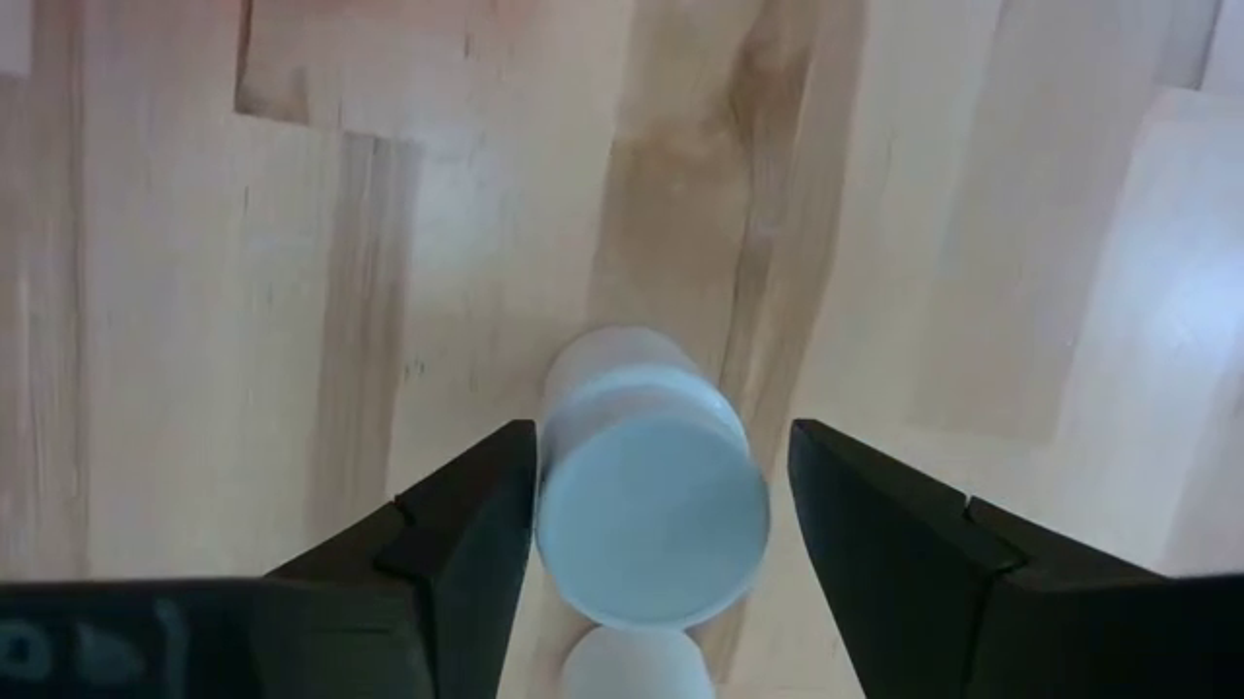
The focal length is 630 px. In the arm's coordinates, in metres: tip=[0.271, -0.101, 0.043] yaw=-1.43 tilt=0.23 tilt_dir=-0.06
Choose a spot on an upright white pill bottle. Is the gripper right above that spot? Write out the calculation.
Upright white pill bottle: at (652, 494)
Spot straight below the gripper: (678, 455)
Offset right in the picture ≈ -0.005 m
Offset up in the picture ≈ 0.000 m
Picture right, in the arm's axes = (cos(yaw), sin(yaw)) = (cos(-1.43), sin(-1.43)) = (0.140, -0.990)
Picture up, in the arm's axes = (-sin(yaw), cos(yaw)) = (0.990, 0.140)
Move = offset right × picture right + offset up × picture up = -0.005 × (0.140, -0.990) + 0.000 × (0.990, 0.140) = (-0.001, 0.005) m
Goal = tip + move = (0.271, -0.101) + (-0.001, 0.005) = (0.270, -0.096) m
Length of the move = √((-0.001)² + 0.005²) = 0.005 m
Lined up (within 0.02 m)? 0.005 < 0.02, so yes
